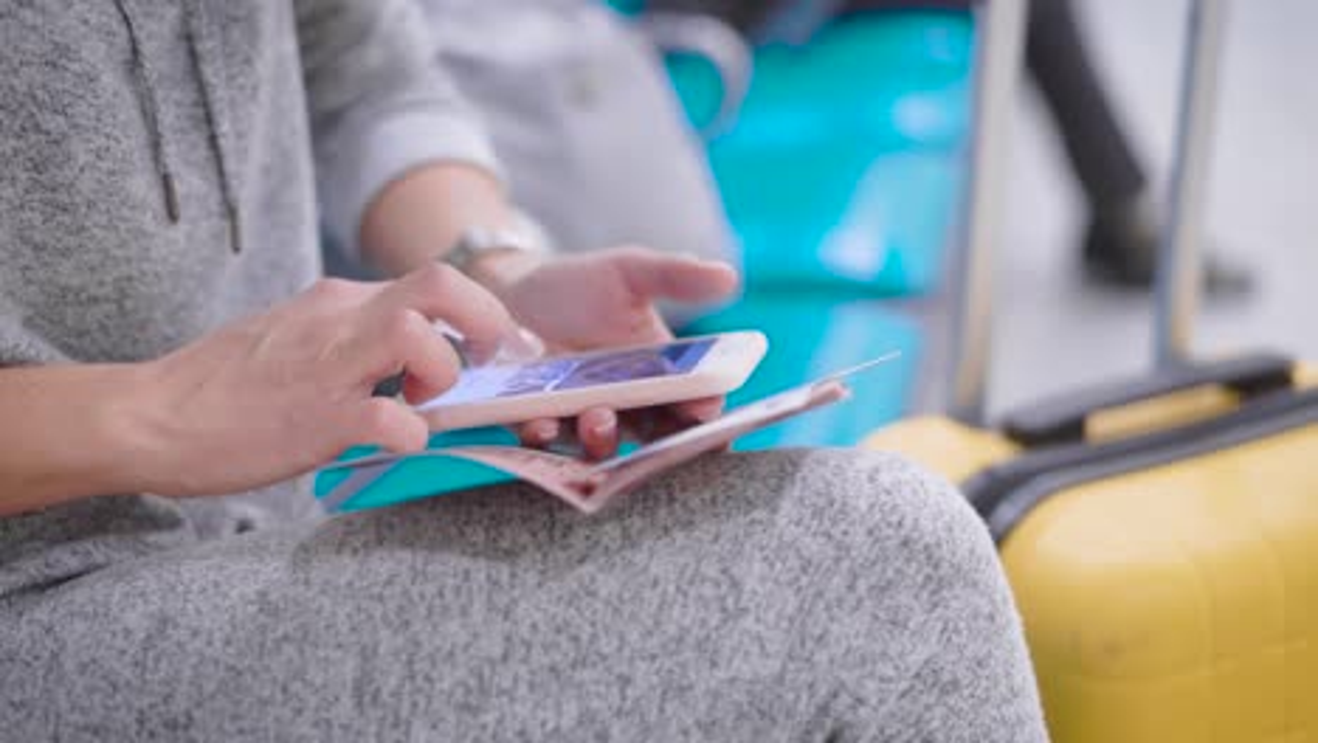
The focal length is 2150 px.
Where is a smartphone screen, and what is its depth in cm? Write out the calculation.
Position in the image: (575, 372)
Edge pixels: (421, 406), (711, 347)
Size in pixels = √((711 − 421)² + (406 − 347)²) = 296 px
Real size ≈ 10.9 cm
Depth = focal length × real size / size in pixels = 2150 × 10.9 / 296 = 79.2 cm
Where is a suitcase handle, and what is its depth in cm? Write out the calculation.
Position in the image: (1141, 389)
Edge pixels: (1003, 429), (1291, 361)
Size in pixels = √((1291 − 1003)² + (429 − 361)²) = 296 px
Real size ≈ 13.9 cm
Depth = focal length × real size / size in pixels = 2150 × 13.9 / 296 = 101.0 cm
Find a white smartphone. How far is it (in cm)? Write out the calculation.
Position in the image: (598, 381)
Edge pixels: (418, 409), (761, 356)
Size in pixels = √((761 − 418)² + (409 − 356)²) = 347 px
Real size ≈ 12.3 cm
Depth = focal length × real size / size in pixels = 2150 × 12.3 / 347 = 76.2 cm
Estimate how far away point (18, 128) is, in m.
0.789
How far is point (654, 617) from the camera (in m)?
0.712
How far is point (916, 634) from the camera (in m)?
0.717
